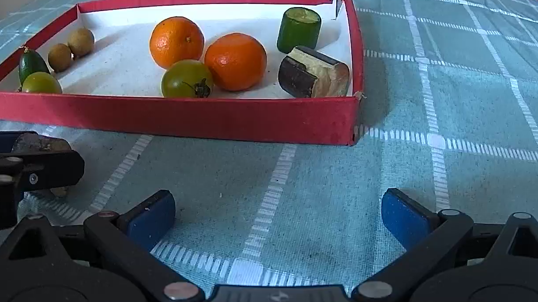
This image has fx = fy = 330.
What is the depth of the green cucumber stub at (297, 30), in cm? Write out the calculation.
Real size ≈ 3.2 cm
Edge pixels: (279, 27), (318, 35)
Size in pixels = √((318 − 279)² + (35 − 27)²) = 40 px
Distance from the camera = focal length × real size / size in pixels = 330 × 3.2 / 40 = 26.4 cm
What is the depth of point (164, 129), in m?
0.193
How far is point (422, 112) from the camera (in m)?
0.213
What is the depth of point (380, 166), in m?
0.177
